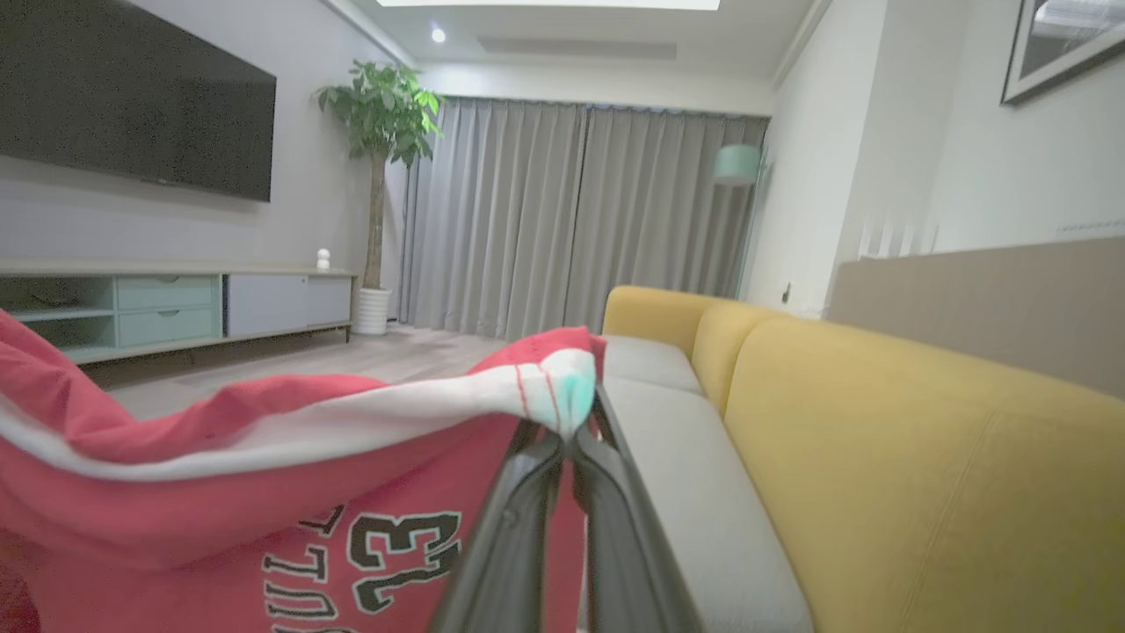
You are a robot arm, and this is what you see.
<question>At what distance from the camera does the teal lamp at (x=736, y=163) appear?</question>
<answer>Roughly 275.3 cm</answer>
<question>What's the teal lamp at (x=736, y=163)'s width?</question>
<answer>Roughly 27.4 cm</answer>
